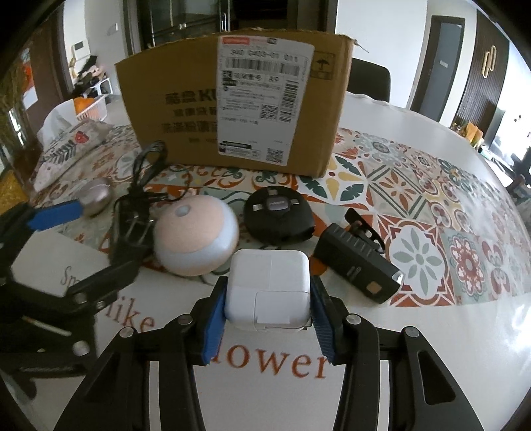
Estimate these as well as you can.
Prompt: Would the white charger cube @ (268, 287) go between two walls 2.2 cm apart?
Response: no

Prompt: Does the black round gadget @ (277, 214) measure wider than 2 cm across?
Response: yes

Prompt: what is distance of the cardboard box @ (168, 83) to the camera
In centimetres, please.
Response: 14.0 cm

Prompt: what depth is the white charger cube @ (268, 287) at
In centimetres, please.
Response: 10.0 cm

